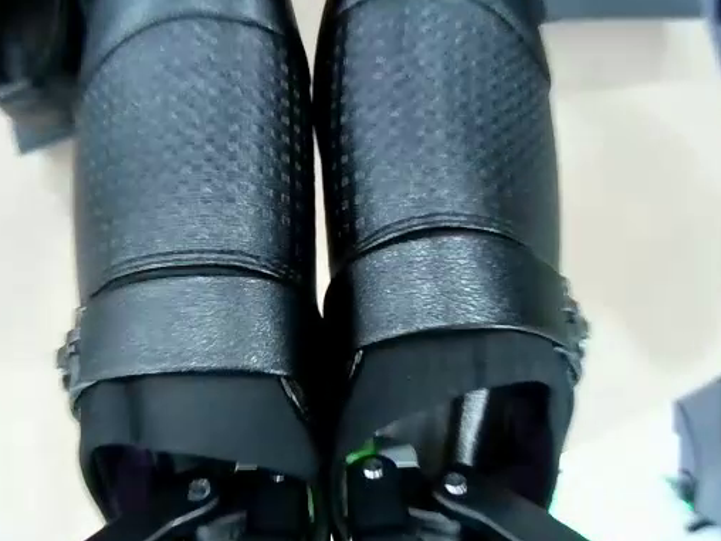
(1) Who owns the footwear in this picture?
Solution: Can't tell from the photo.
(2) What is the direct line distance between the perforated uppers at x=205, y=162 and point x=65, y=54? (Unit: centimeters) Roughly is fine. Return JSON.
Solution: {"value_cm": 19}
(3) quick q: point x=611, y=203 farther from cam than the perforated uppers at x=205, y=162? Return JSON.
Solution: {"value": true}
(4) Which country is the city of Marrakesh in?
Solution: Morocco
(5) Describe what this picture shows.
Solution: Two black shoes with textured, dimpled uppers and straps with buckles sit side by side above a pale surface, with gripper parts at the bottom edge.
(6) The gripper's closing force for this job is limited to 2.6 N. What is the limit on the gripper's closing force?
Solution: The closing force is limited to 2.6 N.
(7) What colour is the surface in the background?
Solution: It is a pale cream or off-white.
